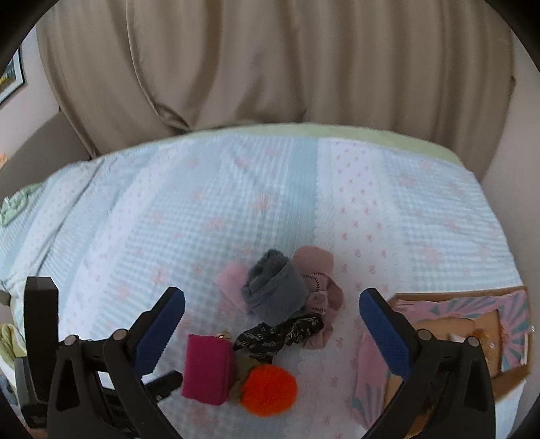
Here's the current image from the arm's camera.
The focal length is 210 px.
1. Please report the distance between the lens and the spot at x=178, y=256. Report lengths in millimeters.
360 millimeters.
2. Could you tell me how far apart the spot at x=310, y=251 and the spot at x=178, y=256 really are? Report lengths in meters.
0.242 meters.
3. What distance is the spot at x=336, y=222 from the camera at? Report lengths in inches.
14.4 inches.
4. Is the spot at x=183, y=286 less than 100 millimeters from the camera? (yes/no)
No.
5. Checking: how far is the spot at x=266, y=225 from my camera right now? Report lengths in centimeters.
37.8 centimeters.
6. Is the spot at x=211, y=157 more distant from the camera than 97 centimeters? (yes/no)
No.
